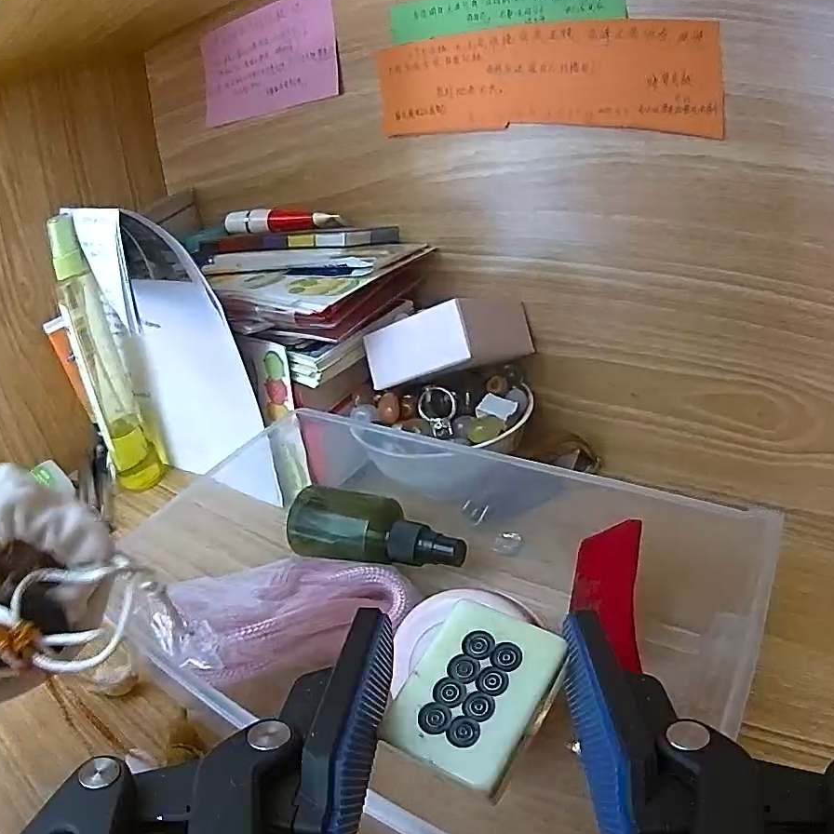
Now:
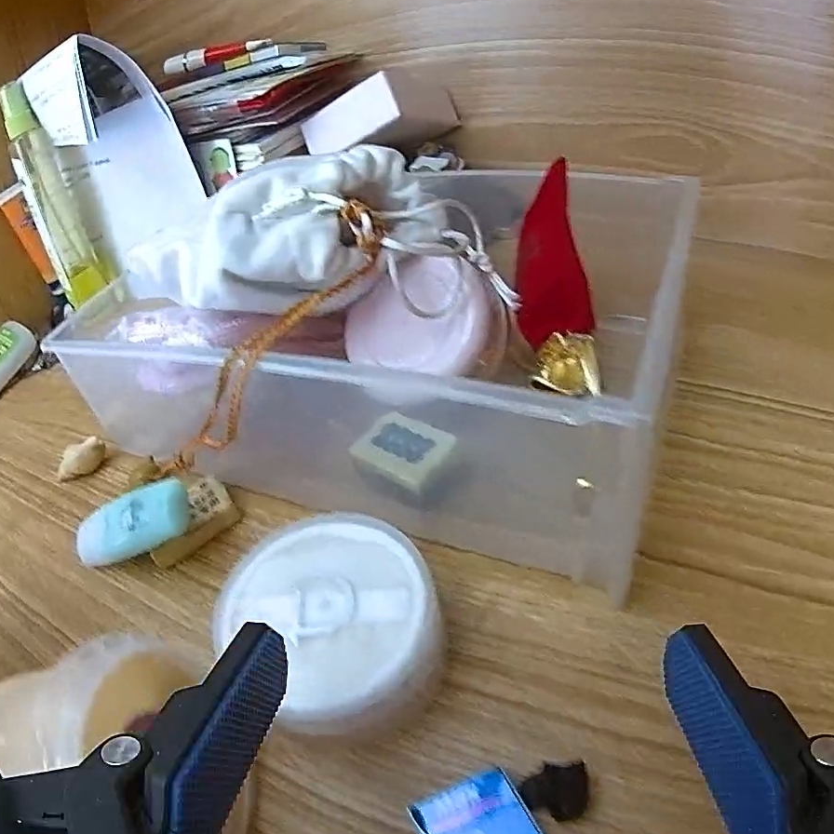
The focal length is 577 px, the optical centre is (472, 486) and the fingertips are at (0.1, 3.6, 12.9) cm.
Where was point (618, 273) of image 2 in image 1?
[679, 566]
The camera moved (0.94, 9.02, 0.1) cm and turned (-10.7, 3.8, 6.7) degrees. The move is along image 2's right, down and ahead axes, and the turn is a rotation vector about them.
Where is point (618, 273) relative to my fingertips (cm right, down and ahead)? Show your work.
In image 1: (679, 566)
Lens distortion: too large to triangulate
Depth by eye ≈ 25.2 cm
Right of the camera ≈ 6.9 cm
Down from the camera ≈ -10.0 cm
From the fingertips = (right, down, depth) - fingertips = (6.9, -10.0, 25.2) - (0.1, 3.6, 12.9) = (6.8, -13.6, 12.3) cm
Would closing now pinch that exact spot? no
